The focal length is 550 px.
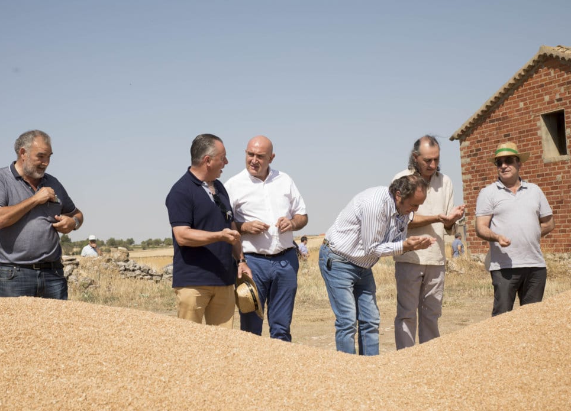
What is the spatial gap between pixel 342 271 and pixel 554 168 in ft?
34.2

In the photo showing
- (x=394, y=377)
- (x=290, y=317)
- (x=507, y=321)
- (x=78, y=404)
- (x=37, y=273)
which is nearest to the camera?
(x=78, y=404)

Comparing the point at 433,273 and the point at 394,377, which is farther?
the point at 433,273

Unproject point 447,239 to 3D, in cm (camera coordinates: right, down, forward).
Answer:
(1350, 281, 4561)

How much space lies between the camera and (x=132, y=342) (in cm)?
282

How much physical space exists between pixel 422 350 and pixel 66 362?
74.2 inches

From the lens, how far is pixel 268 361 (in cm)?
279

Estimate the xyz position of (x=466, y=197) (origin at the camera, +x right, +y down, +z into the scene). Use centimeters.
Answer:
(491, -22, 1486)

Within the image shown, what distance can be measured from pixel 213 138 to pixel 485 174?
11739mm

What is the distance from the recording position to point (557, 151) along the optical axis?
13.3 metres

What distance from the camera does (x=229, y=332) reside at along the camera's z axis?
3.22m

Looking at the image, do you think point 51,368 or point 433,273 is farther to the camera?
point 433,273

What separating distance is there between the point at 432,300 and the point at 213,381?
276cm

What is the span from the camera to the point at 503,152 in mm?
4714

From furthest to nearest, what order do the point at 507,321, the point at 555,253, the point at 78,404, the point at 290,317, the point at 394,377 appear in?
1. the point at 555,253
2. the point at 290,317
3. the point at 507,321
4. the point at 394,377
5. the point at 78,404

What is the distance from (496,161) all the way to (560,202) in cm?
894

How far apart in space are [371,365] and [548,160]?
11.8 metres

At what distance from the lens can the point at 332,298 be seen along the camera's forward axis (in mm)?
4352

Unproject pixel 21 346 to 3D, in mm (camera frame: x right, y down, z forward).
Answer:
(-1293, 690, 2679)

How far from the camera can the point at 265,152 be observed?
4.69m

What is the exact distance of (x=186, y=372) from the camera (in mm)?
2568

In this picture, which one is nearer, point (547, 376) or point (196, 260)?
point (547, 376)

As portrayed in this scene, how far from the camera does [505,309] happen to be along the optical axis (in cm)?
447
